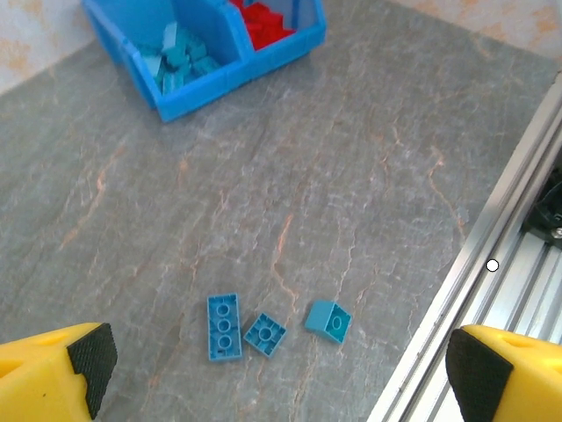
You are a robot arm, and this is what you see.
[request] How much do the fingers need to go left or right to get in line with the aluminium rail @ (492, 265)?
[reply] Right by 25.0 centimetres.
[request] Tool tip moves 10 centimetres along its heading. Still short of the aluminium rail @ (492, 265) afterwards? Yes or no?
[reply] Yes.
